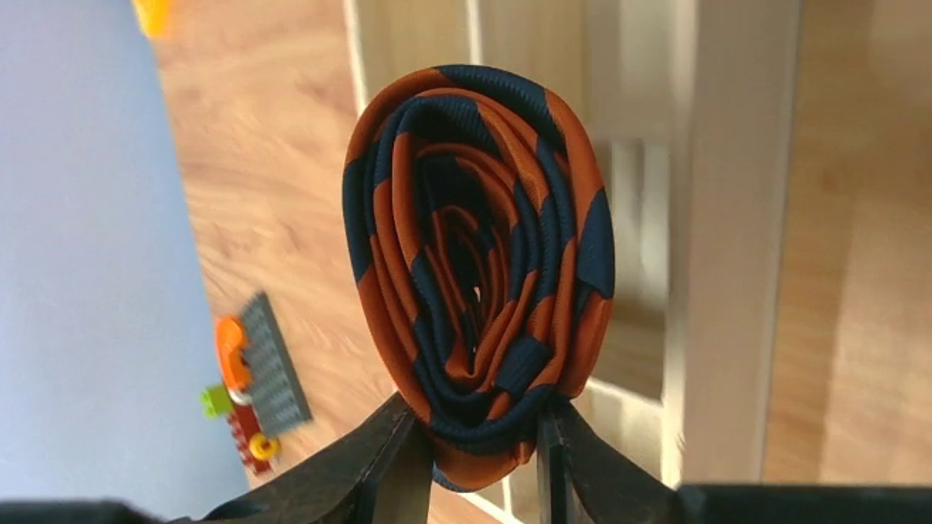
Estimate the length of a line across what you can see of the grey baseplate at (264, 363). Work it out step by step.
Physical size ≈ 12.6 cm
Edge pixels: (243, 308), (290, 430)
Size in the image = √((290 − 243)² + (430 − 308)²) = 131 px
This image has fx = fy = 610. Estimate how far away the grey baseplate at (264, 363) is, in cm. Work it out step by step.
Depth = focal length × physical size ÷ size in the image = 610 × 12.6 ÷ 131 = 58.7 cm
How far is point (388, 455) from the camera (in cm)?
9.9
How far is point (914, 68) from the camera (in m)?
0.154
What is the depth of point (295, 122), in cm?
42.4
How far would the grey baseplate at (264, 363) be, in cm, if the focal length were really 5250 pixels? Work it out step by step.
Depth = focal length × physical size ÷ size in the image = 5250 × 12.6 ÷ 131 = 505.0 cm
